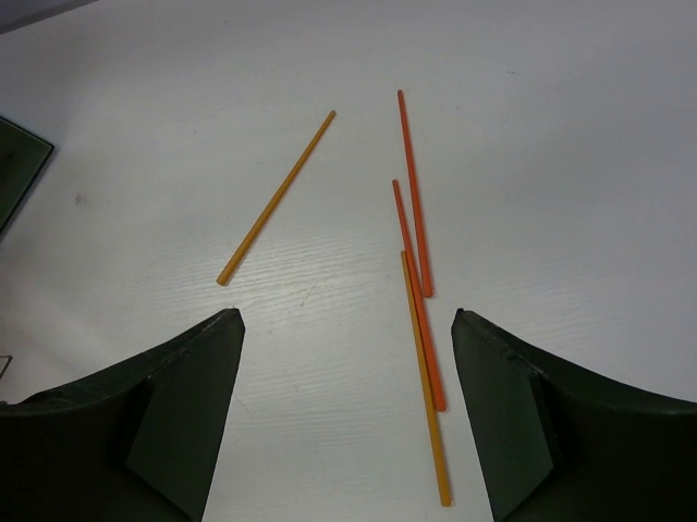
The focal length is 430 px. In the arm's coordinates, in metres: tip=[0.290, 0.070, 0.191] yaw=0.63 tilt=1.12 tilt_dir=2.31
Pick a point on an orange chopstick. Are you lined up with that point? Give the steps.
Orange chopstick: at (431, 363)
Going straight down, the gripper lands at: (405, 346)
Offset right in the picture ≈ 0.020 m
Offset up in the picture ≈ -0.013 m
Picture right, in the arm's axes = (cos(yaw), sin(yaw)) = (cos(0.63), sin(0.63)) = (0.808, 0.589)
Picture up, in the arm's axes = (-sin(yaw), cos(yaw)) = (-0.589, 0.808)
Move = offset right × picture right + offset up × picture up = 0.020 × (0.808, 0.589) + (-0.013) × (-0.589, 0.808) = (0.024, 0.001) m
Goal = tip + move = (0.290, 0.070) + (0.024, 0.001) = (0.314, 0.071) m
Length of the move = √(0.024² + 0.001²) = 0.024 m
Lined up (within 0.02 m)? 0.024 ≥ 0.02, so no
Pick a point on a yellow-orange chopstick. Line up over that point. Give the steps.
Yellow-orange chopstick: at (233, 263)
Going straight down, the gripper lands at: (405, 346)
Offset right in the picture ≈ -0.147 m
Offset up in the picture ≈ 0.073 m
Picture right, in the arm's axes = (cos(yaw), sin(yaw)) = (cos(0.63), sin(0.63)) = (0.808, 0.589)
Picture up, in the arm's axes = (-sin(yaw), cos(yaw)) = (-0.589, 0.808)
Move = offset right × picture right + offset up × picture up = -0.147 × (0.808, 0.589) + 0.073 × (-0.589, 0.808) = (-0.162, -0.028) m
Goal = tip + move = (0.290, 0.070) + (-0.162, -0.028) = (0.128, 0.042) m
Length of the move = √((-0.162)² + (-0.028)²) = 0.164 m
Lined up before moving (within 0.02 m)? 0.164 ≥ 0.02, so no
